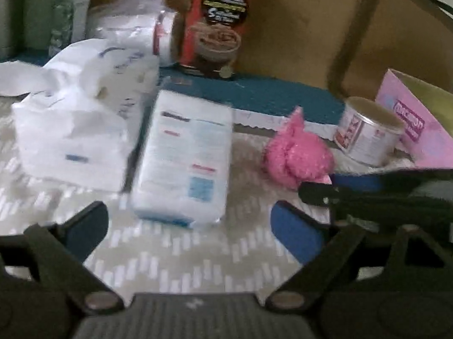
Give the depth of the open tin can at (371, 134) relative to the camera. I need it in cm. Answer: Approximately 31 cm
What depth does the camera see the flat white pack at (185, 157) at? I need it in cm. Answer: Approximately 21 cm
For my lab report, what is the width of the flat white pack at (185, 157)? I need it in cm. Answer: Approximately 6 cm
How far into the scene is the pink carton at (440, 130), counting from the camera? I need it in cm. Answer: Approximately 30 cm
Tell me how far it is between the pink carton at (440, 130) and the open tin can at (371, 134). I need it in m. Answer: Approximately 0.11 m
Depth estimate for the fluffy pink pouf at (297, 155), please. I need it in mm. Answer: Approximately 246 mm
